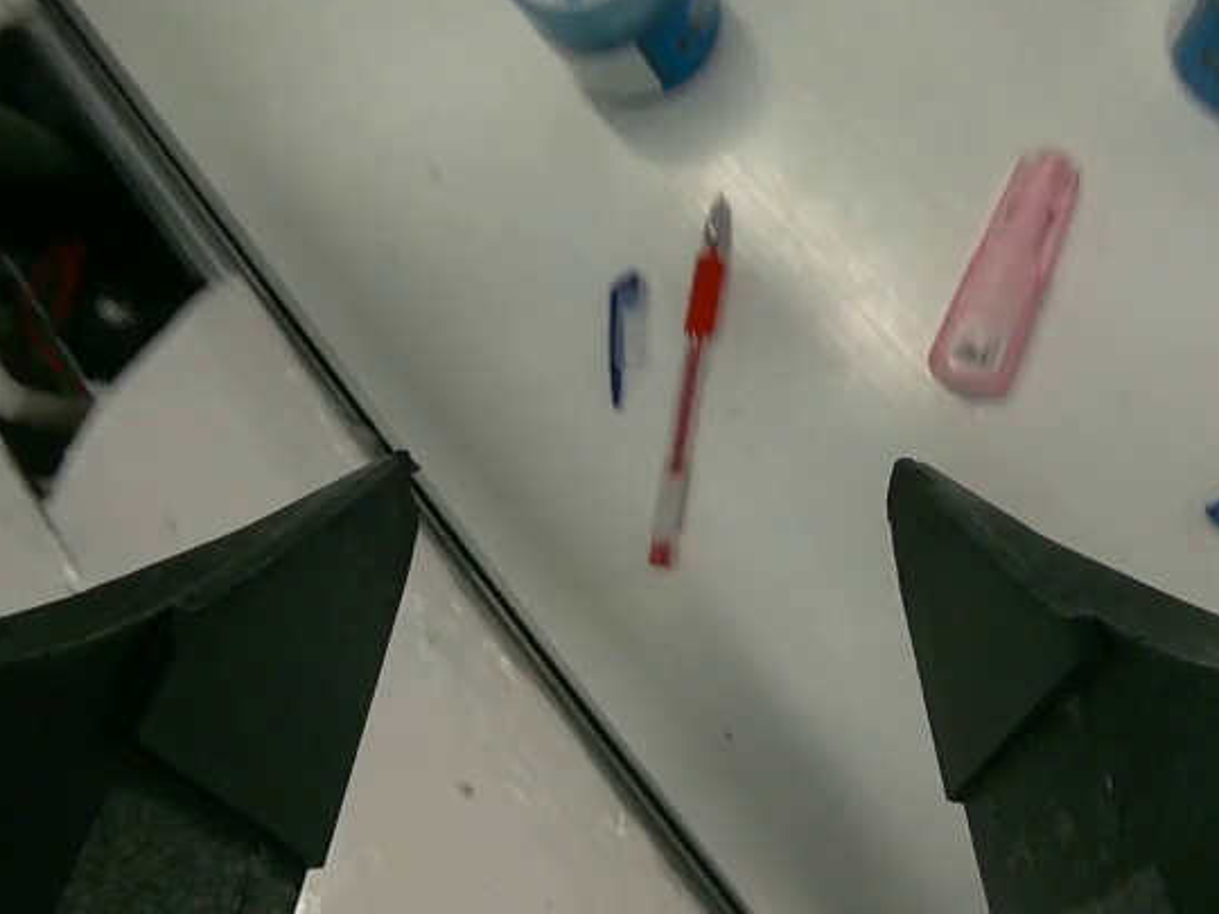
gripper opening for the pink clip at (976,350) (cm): 2.6
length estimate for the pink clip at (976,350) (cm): 8.6
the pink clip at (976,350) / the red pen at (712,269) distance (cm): 9.8
